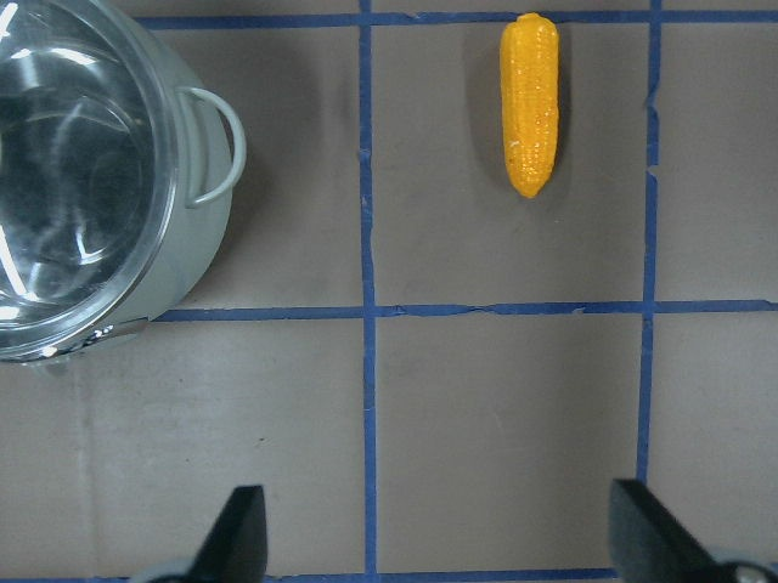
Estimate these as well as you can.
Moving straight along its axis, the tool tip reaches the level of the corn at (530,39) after 28.1 cm.
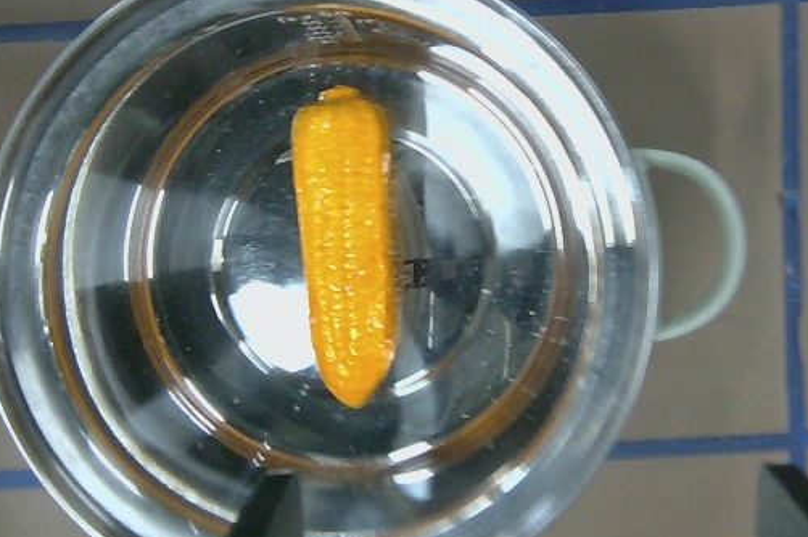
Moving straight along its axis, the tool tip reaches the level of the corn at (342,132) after 14.6 cm.
